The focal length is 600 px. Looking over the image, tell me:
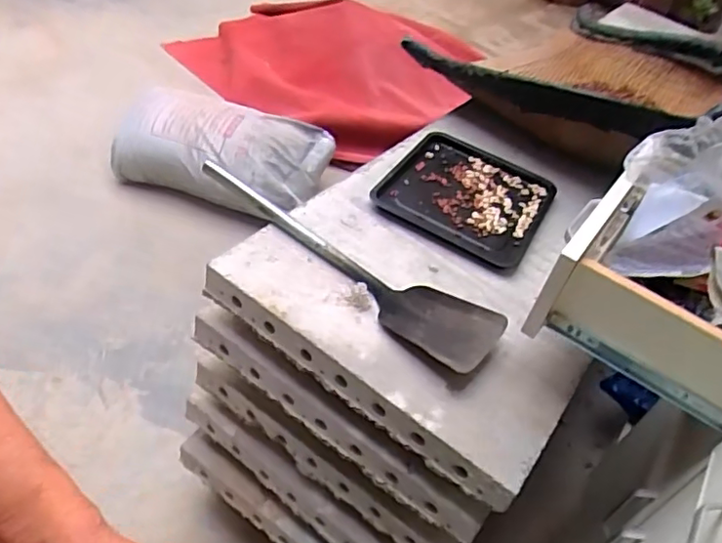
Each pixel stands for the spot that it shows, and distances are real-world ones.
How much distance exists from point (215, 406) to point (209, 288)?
260mm

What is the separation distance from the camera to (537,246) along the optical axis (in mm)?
966

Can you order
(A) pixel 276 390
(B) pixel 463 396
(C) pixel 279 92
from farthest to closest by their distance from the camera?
(C) pixel 279 92
(A) pixel 276 390
(B) pixel 463 396

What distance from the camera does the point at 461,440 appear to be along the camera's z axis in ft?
2.28

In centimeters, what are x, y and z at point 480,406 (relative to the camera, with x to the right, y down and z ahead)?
(14.8, 16.7, 73.8)

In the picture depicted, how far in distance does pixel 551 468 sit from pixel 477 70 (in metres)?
0.92

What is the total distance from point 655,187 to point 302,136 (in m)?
1.26

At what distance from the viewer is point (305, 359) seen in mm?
764

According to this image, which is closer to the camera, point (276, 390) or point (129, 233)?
point (276, 390)

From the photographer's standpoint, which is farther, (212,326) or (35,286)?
(35,286)

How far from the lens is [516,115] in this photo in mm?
1112

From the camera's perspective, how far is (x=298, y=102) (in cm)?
222.1

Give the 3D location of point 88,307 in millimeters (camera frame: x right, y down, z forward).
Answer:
(-727, 95, 1593)

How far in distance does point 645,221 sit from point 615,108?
32.8cm

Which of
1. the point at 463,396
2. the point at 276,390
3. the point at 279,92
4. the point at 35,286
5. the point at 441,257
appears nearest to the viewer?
the point at 463,396

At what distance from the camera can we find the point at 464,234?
0.96 metres

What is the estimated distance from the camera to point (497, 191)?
105.5cm

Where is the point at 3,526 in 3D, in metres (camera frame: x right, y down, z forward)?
(-0.152, 0.108, 0.253)

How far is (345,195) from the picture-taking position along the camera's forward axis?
975 millimetres

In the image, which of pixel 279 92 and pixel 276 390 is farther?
pixel 279 92

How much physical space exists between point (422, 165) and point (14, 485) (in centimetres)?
90.2

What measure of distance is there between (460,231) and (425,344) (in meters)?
0.27

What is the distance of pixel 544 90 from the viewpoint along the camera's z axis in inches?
41.17
